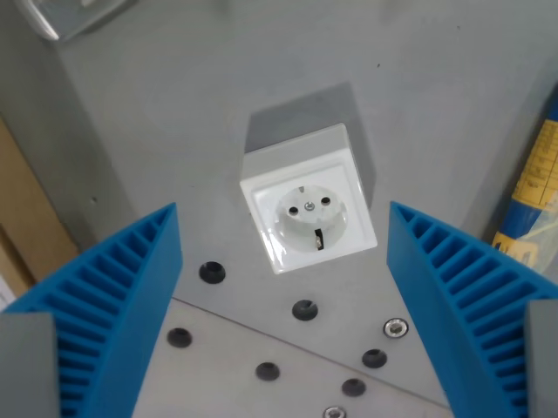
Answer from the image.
From the camera, how far is the white socket at pixel <307, 210>? [cm] Answer: 29.9cm
Measure the white socket at pixel <307, 210> to the metal plate at pixel <288, 366>, straight line. [cm] Answer: 14.8cm
What distance separates the metal plate at pixel <288, 366> from the camera? [cm] Answer: 39.1cm
Of the two, the spot at <302, 398> and the spot at <186, 154>, which one is farther back? Answer: the spot at <302, 398>
dist the spot at <384, 67> to the spot at <186, 154>? [cm] Answer: 12.7cm
How far into the scene is the spot at <173, 144>, counting from the camera? [cm] Answer: 32.0cm
How far does the camera sit from the spot at <297, 30>? [cm] Answer: 29.0cm
The spot at <429, 365> or the spot at <384, 67>: which one is farther away from the camera? Answer: the spot at <429, 365>
